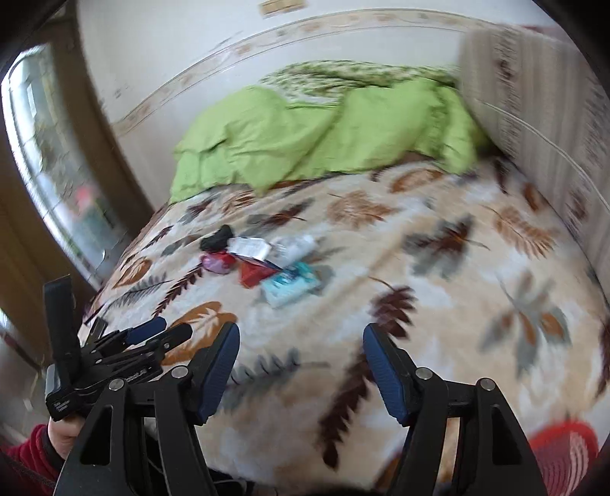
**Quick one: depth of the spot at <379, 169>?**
58.4 centimeters

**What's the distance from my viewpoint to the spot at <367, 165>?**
58.0 centimeters

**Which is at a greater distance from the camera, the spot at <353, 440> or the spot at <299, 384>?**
The spot at <299, 384>

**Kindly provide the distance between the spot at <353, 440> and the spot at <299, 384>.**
8.6 centimeters

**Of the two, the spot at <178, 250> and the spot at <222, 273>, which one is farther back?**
The spot at <178, 250>

